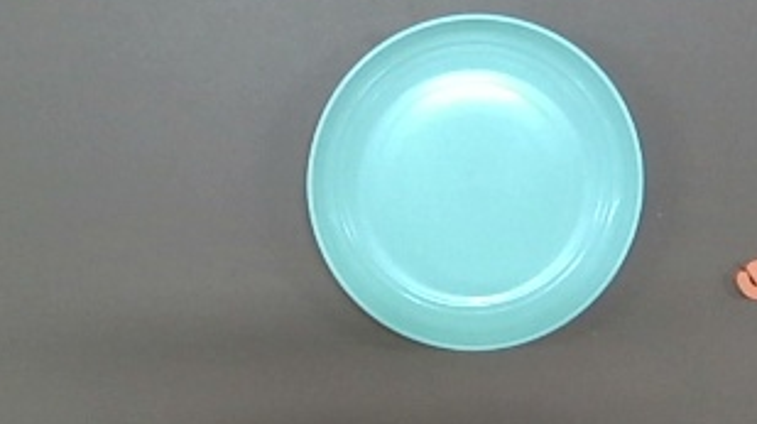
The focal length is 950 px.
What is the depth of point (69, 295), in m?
0.580
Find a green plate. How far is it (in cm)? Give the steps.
Location: (474, 162)
Edges: (357, 301), (595, 64)
Span in the image = sqrt((595 - 357)^2 + (301 - 64)^2) = 336 px
Actual span: about 19.6 cm
Depth = focal length * actual span / span in the image = 950 * 19.6 / 336 = 55.4 cm
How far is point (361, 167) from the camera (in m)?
0.566
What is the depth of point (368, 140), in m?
0.565
